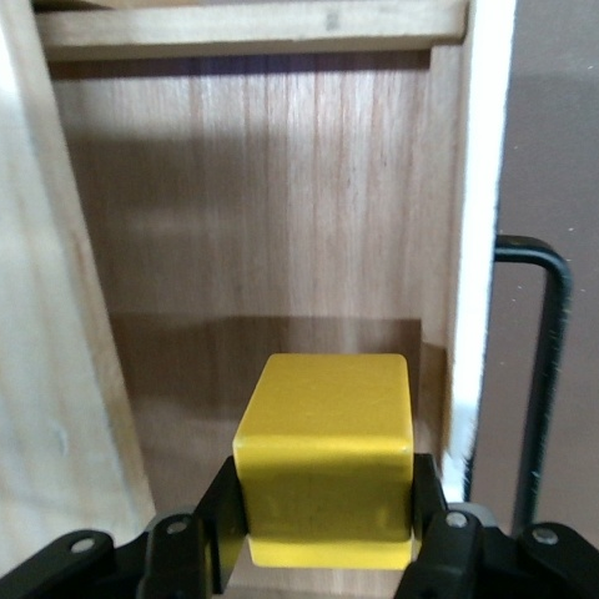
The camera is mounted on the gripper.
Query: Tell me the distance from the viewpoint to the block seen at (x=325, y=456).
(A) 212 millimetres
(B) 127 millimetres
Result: (B)
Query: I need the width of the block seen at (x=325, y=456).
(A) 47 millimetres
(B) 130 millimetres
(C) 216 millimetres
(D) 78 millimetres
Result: (A)
